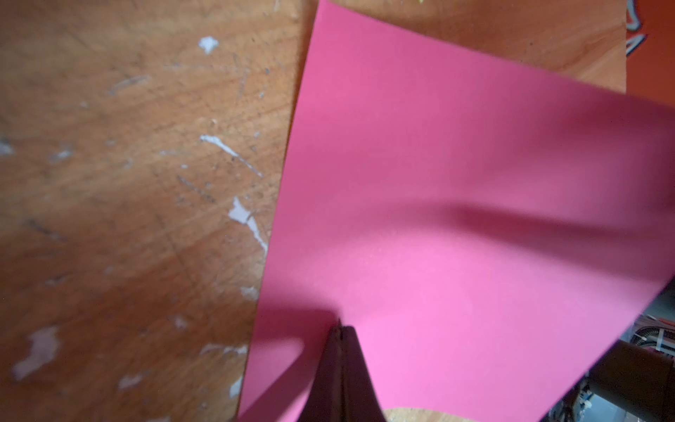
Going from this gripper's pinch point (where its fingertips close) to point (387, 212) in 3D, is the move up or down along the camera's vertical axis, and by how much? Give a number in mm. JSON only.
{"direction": "up", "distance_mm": 48}

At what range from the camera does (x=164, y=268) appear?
67 mm

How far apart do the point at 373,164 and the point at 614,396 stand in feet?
1.292

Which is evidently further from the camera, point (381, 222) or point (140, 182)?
point (381, 222)

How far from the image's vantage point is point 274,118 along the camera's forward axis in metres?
0.079

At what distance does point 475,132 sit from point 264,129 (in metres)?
0.079

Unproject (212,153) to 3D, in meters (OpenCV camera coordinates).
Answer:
(-0.038, -0.015, 0.071)

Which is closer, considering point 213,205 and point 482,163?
point 213,205

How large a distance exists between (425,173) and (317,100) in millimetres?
48

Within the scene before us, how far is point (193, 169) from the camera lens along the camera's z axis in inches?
2.72

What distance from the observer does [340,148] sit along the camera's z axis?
8.4cm

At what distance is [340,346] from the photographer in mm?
80

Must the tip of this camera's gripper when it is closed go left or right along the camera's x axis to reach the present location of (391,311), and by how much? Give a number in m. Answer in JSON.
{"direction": "right", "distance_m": 0.021}

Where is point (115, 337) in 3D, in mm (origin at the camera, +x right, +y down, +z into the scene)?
(-59, 33, 62)

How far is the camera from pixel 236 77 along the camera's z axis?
0.240 feet

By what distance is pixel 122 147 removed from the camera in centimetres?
6.1

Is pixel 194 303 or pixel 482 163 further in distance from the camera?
pixel 482 163

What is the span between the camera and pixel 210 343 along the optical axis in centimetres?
7.4

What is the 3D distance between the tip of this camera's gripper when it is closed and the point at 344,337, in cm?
1.2

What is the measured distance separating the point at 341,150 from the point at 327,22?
4.2 cm

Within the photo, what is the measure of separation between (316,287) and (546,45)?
23.7 centimetres

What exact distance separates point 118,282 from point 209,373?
0.037 meters

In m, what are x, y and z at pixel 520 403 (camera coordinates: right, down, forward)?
(0.096, 0.098, 0.124)

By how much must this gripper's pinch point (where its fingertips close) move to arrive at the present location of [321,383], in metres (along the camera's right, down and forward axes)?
(-0.005, -0.003, -0.029)

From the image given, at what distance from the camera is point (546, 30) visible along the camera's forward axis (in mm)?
177
